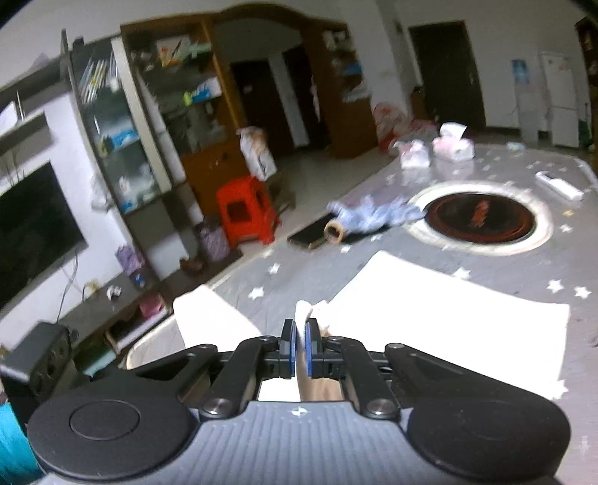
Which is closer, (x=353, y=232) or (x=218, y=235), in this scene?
(x=353, y=232)

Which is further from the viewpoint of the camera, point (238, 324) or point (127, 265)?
point (127, 265)

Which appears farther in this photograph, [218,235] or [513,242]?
[218,235]

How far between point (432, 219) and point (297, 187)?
2.940 metres

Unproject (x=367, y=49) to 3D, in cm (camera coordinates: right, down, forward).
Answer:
(104.2, -317.4, 324.1)

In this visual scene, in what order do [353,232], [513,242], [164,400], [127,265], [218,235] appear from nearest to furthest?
[164,400], [513,242], [353,232], [127,265], [218,235]

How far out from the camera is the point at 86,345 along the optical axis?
1160 millimetres

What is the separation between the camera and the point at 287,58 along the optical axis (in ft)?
13.096

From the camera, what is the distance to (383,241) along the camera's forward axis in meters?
0.459

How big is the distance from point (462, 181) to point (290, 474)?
0.726 meters

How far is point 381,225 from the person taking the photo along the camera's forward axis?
1.559ft

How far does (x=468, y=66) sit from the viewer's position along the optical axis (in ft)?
9.979

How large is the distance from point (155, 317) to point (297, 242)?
1417mm

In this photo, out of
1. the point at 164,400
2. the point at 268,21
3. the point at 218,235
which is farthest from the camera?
the point at 268,21

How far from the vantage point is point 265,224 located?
2105 millimetres

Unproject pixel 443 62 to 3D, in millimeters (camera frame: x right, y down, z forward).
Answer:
(2372, -3204, 3237)

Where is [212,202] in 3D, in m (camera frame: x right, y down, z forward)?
(-0.703, -0.451, 2.149)

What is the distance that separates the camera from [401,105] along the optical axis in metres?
3.517

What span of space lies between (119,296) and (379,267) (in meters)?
1.657

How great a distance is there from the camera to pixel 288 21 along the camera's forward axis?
2676 millimetres

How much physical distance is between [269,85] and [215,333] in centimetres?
514.4

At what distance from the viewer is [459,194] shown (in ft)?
1.765

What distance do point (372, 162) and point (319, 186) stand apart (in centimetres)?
89.4
